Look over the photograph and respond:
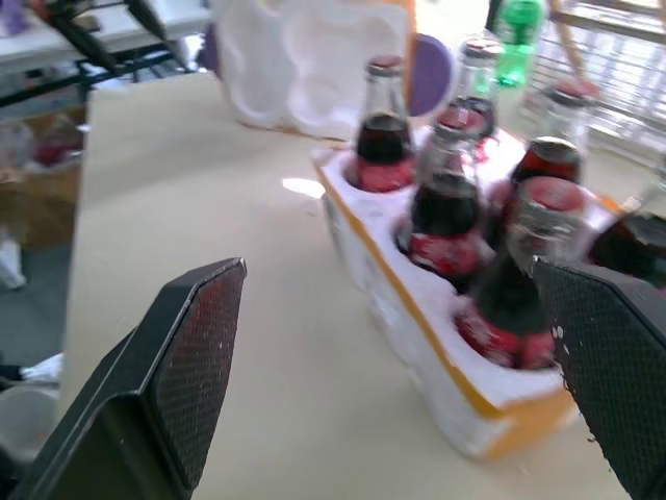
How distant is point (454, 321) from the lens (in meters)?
0.225

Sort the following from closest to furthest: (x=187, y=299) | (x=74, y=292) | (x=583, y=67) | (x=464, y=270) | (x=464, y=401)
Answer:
(x=187, y=299)
(x=464, y=401)
(x=464, y=270)
(x=74, y=292)
(x=583, y=67)

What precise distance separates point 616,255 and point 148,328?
234mm

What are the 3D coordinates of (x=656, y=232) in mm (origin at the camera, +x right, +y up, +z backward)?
(161, 8, -199)

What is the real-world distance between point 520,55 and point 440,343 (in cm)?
61.7

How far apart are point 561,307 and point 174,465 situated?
0.271ft

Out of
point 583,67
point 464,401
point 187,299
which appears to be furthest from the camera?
point 583,67

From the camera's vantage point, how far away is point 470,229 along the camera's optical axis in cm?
25.0

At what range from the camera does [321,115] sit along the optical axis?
54.3 centimetres

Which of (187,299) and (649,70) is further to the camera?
(649,70)

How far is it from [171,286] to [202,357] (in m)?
0.015

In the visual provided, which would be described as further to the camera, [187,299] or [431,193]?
[431,193]

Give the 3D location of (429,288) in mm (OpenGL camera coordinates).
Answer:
(59, -23, -241)

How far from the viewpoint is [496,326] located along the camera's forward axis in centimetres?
19.9

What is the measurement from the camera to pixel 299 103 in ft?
1.770

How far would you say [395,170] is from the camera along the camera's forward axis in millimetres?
314

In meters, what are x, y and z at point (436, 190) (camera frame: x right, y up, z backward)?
(0.064, 0.035, -0.241)

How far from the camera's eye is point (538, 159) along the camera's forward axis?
263 millimetres

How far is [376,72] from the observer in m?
0.281

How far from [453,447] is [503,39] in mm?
631

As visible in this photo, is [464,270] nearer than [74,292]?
Yes

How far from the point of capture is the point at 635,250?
0.676 ft

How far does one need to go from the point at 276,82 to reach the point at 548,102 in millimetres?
369
